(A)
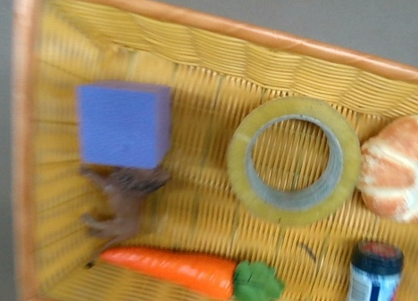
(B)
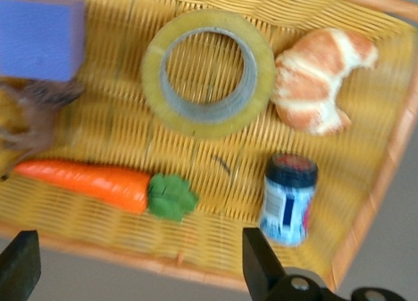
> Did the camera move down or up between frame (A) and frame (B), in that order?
down
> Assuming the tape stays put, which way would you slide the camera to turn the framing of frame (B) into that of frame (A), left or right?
left
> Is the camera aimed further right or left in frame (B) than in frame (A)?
right
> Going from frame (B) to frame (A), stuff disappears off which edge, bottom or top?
bottom
